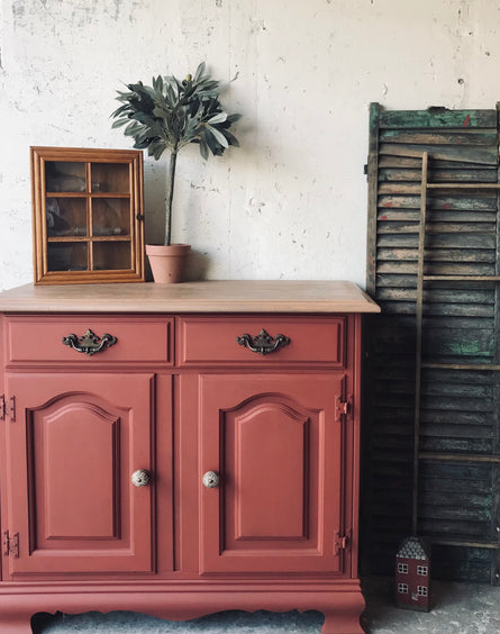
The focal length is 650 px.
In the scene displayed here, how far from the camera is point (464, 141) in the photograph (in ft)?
7.96

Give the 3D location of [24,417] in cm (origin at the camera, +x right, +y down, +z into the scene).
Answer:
(-72, 32, 209)

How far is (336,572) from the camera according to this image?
2132mm

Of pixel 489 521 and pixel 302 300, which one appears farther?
pixel 489 521

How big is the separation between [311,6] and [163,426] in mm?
1718

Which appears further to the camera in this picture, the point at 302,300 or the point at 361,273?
the point at 361,273

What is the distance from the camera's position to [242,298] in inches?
81.0

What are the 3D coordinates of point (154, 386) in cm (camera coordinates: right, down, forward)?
(-31, 22, 209)

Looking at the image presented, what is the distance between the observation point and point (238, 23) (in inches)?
99.9

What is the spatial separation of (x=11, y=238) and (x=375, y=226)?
1473mm

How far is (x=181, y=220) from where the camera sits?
263 centimetres

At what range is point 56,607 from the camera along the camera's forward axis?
2123mm

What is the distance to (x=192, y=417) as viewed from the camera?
2100 mm

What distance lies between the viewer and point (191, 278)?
2.66 metres

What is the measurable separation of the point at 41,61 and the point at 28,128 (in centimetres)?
27

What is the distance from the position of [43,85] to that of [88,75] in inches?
7.3

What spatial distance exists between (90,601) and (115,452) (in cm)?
49

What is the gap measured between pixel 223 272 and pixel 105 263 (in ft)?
1.58

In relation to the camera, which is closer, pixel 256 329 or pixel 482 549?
pixel 256 329

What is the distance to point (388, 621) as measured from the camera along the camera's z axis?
2.23m

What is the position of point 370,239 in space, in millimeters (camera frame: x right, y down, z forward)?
(468, -300, 2498)
